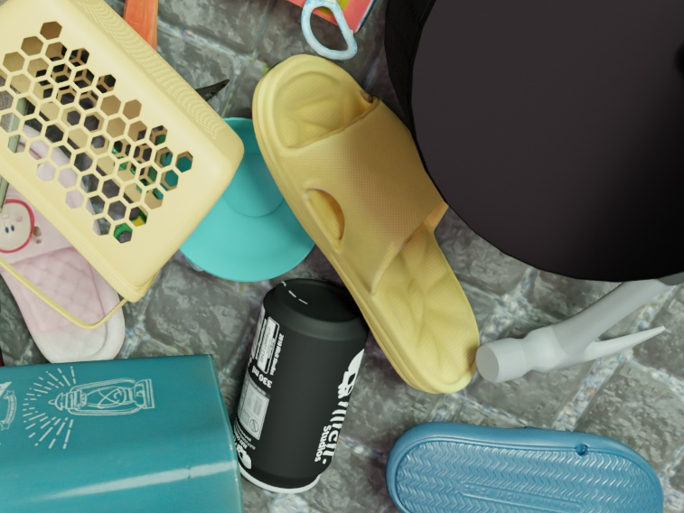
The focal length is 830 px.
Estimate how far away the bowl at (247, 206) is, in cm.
60.8
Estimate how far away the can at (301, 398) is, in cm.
62.4
